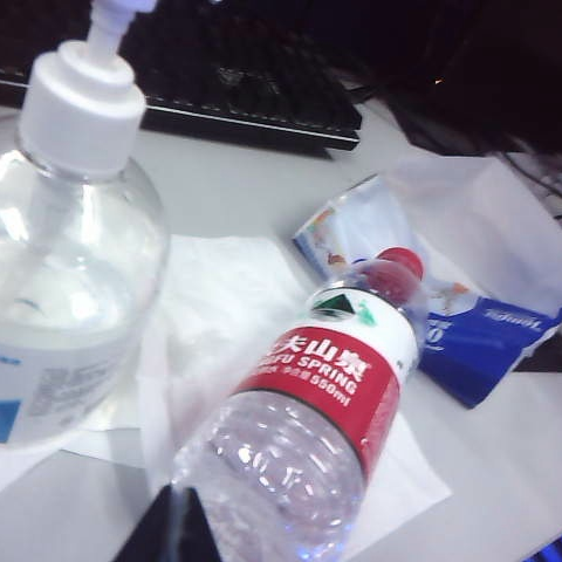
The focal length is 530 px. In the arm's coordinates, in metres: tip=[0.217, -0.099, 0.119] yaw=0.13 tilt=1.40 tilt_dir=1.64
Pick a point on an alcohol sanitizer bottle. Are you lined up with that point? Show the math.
Alcohol sanitizer bottle: at (20, 305)
Where the gripper would land if it went straight down: below the image
Gap right in the image ≈ -0.043 m
Gap up in the image ≈ 0.059 m
Image right, in the arm's axes = (cos(yaw), sin(yaw)) = (cos(0.13), sin(0.13)) = (0.992, 0.130)
Image up, in the arm's axes = (-sin(yaw), cos(yaw)) = (-0.130, 0.992)
Move = gap right × image right + gap up × image up = -0.043 × (0.992, 0.130) + 0.059 × (-0.130, 0.992) = (-0.050, 0.053) m
New position = tip + move = (0.217, -0.099) + (-0.050, 0.053) = (0.167, -0.046) m
Length of the move = √((-0.050)² + 0.053²) = 0.073 m
Lined up (within 0.02 m)? 0.073 ≥ 0.02, so no
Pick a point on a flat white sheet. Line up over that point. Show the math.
Flat white sheet: at (232, 292)
Where the gripper would land if it went straight down: below the image
Gap right in the image ≈ 0.049 m
Gap up in the image ≈ 0.186 m
Image right, in the arm's axes = (cos(yaw), sin(yaw)) = (cos(0.13), sin(0.13)) = (0.992, 0.130)
Image up, in the arm's axes = (-sin(yaw), cos(yaw)) = (-0.130, 0.992)
Move = gap right × image right + gap up × image up = 0.049 × (0.992, 0.130) + 0.186 × (-0.130, 0.992) = (0.024, 0.191) m
New position = tip + move = (0.217, -0.099) + (0.024, 0.191) = (0.241, 0.092) m
Length of the move = √(0.024² + 0.191²) = 0.193 m
Lined up before the move (within 0.02 m)? 0.193 ≥ 0.02, so no
